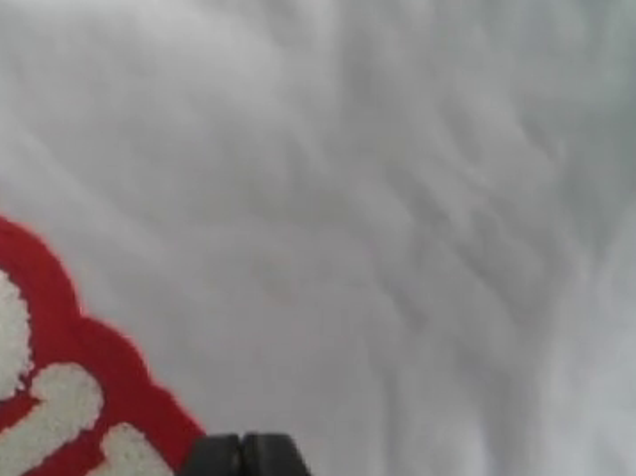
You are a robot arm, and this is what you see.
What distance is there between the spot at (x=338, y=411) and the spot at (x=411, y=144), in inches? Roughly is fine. 3 in.
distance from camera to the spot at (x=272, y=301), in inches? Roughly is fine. 9 in.
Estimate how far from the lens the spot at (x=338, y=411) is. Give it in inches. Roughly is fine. 9 in.
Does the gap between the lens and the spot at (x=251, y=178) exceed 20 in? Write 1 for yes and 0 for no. 0
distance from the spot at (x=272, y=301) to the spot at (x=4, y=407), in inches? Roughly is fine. 3 in.
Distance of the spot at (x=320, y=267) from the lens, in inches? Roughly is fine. 9 in.
